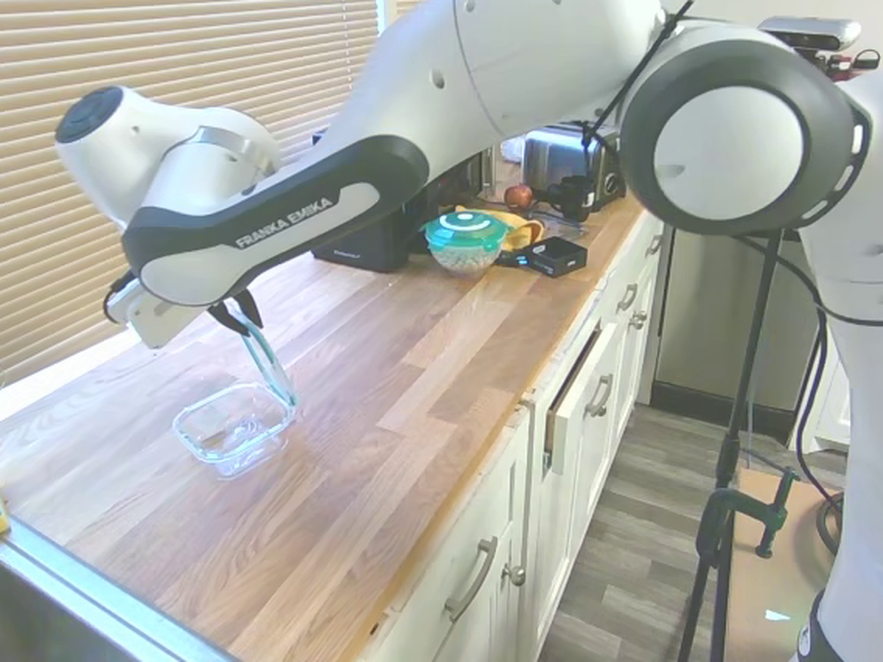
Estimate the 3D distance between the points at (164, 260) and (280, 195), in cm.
11.1
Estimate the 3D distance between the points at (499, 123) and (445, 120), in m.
0.042
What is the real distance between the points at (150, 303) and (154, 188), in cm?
18.0
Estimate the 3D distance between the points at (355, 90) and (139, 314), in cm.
35.9
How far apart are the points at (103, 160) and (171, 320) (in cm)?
21.4
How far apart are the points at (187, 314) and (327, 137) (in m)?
0.347
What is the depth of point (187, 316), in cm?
67.8
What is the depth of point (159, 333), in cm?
66.2
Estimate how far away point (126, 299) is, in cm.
62.2
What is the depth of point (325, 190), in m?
0.410
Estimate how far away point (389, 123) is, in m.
0.395
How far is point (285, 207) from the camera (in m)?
0.422
